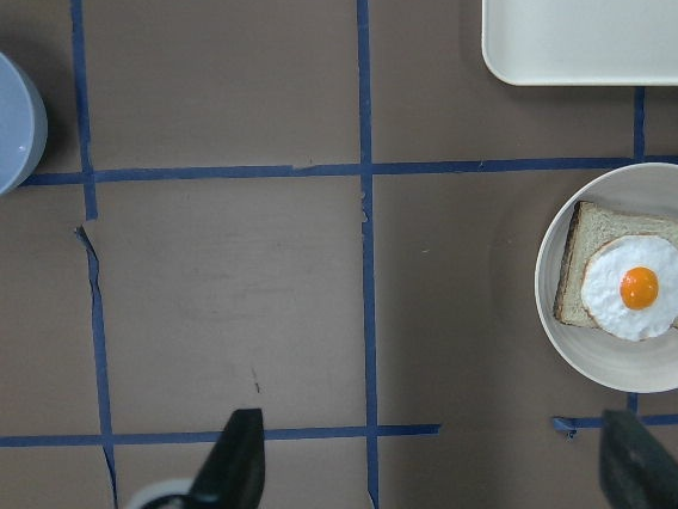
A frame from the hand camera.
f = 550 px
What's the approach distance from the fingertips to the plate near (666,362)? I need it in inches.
12.8 inches
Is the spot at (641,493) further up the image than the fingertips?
No
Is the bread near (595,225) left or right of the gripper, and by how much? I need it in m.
Right: 0.163 metres
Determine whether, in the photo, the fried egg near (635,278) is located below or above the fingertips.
Above
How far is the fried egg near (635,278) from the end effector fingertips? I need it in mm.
364 millimetres
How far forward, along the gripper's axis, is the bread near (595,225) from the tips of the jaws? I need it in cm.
31.6 centimetres
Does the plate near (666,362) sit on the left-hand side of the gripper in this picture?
No
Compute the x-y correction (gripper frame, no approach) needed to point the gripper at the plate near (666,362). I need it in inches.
Right: 9.3 inches; down: 4.0 inches
